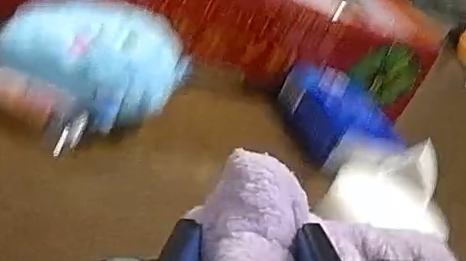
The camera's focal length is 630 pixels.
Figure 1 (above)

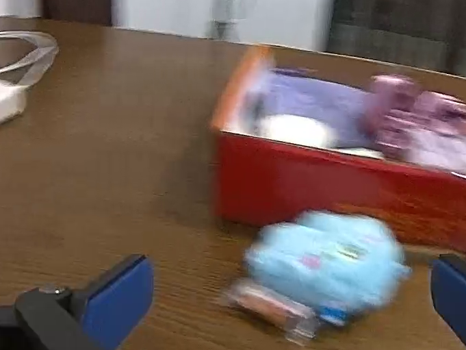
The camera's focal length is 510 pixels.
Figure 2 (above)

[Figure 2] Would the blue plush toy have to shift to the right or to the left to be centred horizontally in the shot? left
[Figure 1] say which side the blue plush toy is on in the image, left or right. left
